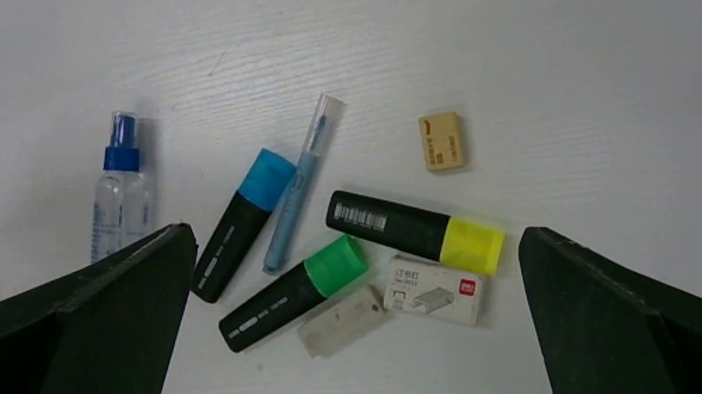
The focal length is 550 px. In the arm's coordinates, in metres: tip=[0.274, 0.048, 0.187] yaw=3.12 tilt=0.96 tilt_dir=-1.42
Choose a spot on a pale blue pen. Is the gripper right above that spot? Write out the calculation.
Pale blue pen: pixel (328, 107)
Spot straight below the gripper: (432, 220)
Gap right in the picture ≈ -0.066 m
Gap up in the picture ≈ 0.071 m
Picture right, in the arm's axes = (cos(yaw), sin(yaw)) = (cos(3.12), sin(3.12)) = (-1.000, 0.022)
Picture up, in the arm's axes = (-sin(yaw), cos(yaw)) = (-0.022, -1.000)
Move = gap right × picture right + gap up × picture up = -0.066 × (-1.000, 0.022) + 0.071 × (-0.022, -1.000) = (0.064, -0.072) m
New position = tip + move = (0.274, 0.048) + (0.064, -0.072) = (0.338, -0.024) m
Distance to move = √(0.064² + (-0.072)²) = 0.096 m
Lined up (within 0.02 m)? 0.096 ≥ 0.02, so no
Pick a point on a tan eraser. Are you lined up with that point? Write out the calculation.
Tan eraser: pixel (440, 138)
Spot straight below the gripper: (432, 220)
Gap right in the picture ≈ 0.005 m
Gap up in the picture ≈ 0.048 m
Picture right, in the arm's axes = (cos(yaw), sin(yaw)) = (cos(3.12), sin(3.12)) = (-1.000, 0.022)
Picture up, in the arm's axes = (-sin(yaw), cos(yaw)) = (-0.022, -1.000)
Move = gap right × picture right + gap up × picture up = 0.005 × (-1.000, 0.022) + 0.048 × (-0.022, -1.000) = (-0.006, -0.048) m
New position = tip + move = (0.274, 0.048) + (-0.006, -0.048) = (0.268, 0.000) m
Distance to move = √((-0.006)² + (-0.048)²) = 0.048 m
Lined up (within 0.02 m)? 0.048 ≥ 0.02, so no
